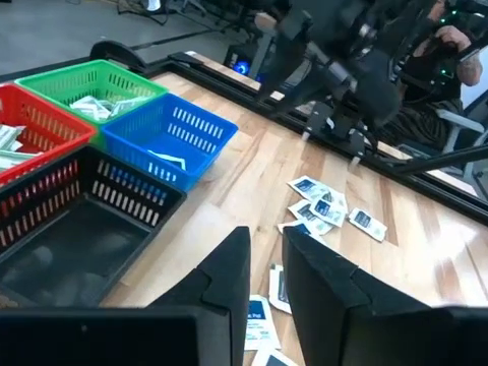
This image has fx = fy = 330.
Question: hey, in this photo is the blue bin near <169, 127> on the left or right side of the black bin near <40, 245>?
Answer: Right.

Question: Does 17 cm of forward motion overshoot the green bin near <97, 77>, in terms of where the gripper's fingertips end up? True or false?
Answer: False.

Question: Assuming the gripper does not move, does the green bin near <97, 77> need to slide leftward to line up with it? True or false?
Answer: False.

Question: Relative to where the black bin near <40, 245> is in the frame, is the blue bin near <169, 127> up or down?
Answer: Up.

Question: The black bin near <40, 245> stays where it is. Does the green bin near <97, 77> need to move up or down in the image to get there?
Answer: Down.

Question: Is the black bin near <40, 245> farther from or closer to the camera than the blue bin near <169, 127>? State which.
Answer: Closer.

